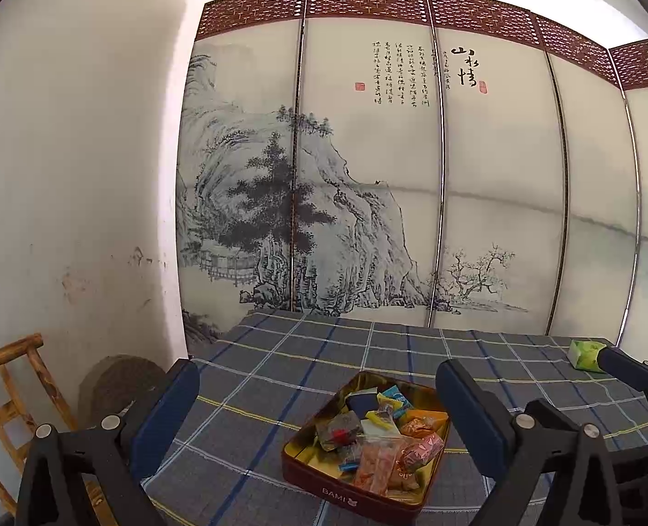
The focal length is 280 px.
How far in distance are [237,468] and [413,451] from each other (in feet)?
0.72

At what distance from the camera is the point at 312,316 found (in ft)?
2.81

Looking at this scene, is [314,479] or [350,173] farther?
[350,173]

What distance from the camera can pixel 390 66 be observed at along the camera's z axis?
0.79 meters

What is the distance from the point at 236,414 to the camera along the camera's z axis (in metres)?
0.38

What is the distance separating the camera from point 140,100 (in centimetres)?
77.2

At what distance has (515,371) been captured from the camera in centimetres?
51.1

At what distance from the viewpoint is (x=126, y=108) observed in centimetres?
72.2

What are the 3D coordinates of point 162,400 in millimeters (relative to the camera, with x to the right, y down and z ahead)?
(-51, 43, 71)

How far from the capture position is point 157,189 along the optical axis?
0.97 metres

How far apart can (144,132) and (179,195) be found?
30.2 centimetres

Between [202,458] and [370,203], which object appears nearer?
[202,458]

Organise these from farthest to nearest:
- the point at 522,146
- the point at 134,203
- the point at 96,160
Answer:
the point at 134,203, the point at 522,146, the point at 96,160

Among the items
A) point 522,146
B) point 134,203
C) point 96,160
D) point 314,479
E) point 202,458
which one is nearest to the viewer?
point 314,479

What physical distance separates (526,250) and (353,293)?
0.64m

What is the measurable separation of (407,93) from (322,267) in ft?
2.24

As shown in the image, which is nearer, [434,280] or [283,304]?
[434,280]

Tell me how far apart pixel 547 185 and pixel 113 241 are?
1540 millimetres

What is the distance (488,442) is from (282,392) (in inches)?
17.83

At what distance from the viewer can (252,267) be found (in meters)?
0.99

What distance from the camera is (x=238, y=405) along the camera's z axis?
0.41 m

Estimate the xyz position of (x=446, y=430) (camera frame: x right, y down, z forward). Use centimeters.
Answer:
(17.1, 22.6, 30.9)

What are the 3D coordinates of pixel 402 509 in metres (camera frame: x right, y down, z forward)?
(0.079, 0.238, 0.187)
